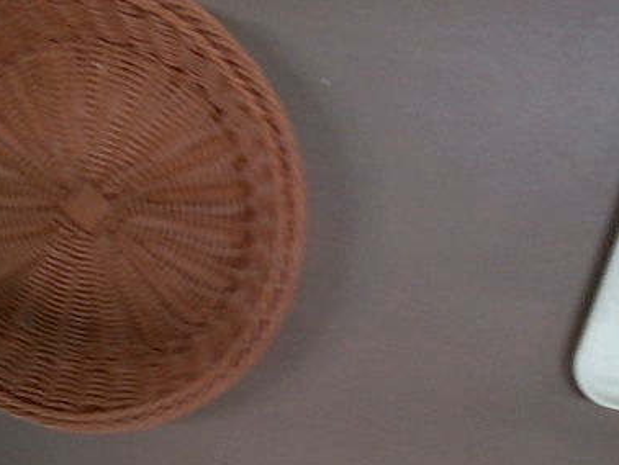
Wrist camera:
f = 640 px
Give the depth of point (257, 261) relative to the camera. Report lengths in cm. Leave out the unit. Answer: 41
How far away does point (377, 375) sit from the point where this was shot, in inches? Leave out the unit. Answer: 18
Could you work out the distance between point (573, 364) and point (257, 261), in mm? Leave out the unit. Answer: 232
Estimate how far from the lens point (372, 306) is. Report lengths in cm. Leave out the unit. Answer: 45
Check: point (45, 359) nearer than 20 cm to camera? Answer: No
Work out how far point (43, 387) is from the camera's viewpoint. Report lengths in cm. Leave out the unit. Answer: 42
